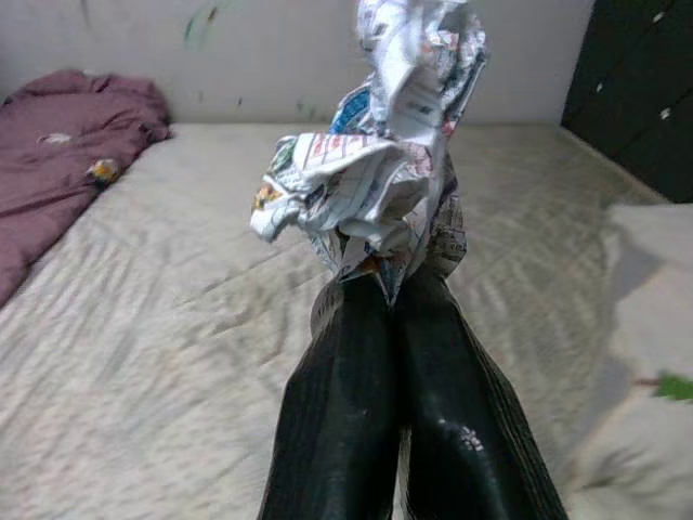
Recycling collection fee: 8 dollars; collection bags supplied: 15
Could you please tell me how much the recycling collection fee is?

The recycling collection fee is 8 dollars.

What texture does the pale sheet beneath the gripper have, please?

Wrinkled and creased

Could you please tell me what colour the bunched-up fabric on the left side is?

The fabric on the left is a dusky maroon or purple colour.

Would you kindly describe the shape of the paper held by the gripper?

The paper is scrunched into an irregular, crumpled shape.

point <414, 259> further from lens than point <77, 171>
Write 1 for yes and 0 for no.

0

